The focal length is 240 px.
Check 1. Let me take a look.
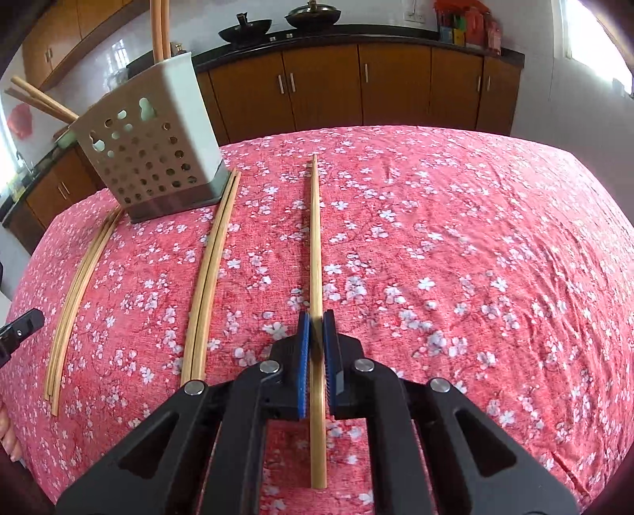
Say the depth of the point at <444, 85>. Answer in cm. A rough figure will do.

I'd estimate 101 cm.

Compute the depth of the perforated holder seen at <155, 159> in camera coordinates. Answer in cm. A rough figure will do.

Estimated at 17 cm.

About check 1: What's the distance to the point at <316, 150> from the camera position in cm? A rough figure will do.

Depth: 26 cm.

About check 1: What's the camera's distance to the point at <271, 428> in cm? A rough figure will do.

Approximately 10 cm.

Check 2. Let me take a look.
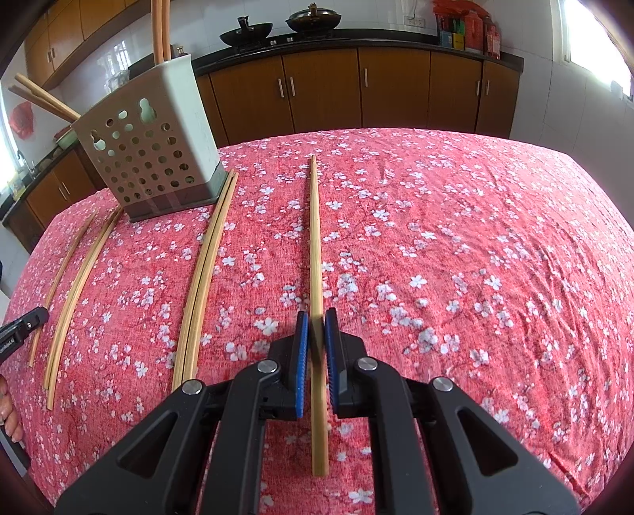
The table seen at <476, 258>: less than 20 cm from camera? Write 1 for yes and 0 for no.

1

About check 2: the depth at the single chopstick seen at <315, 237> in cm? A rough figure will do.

Roughly 17 cm.

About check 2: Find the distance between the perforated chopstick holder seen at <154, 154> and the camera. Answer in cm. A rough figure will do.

About 17 cm from the camera.

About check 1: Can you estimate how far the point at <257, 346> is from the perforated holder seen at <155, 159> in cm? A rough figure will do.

~18 cm

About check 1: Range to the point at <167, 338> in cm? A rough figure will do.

The depth is 13 cm.

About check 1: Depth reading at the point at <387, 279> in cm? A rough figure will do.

Estimated at 14 cm.

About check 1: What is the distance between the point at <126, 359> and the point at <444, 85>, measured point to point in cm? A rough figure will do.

The distance is about 163 cm.

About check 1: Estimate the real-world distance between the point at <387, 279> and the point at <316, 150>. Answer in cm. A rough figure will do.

approx 18 cm

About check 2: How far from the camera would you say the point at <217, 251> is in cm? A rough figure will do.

It's 18 cm away.

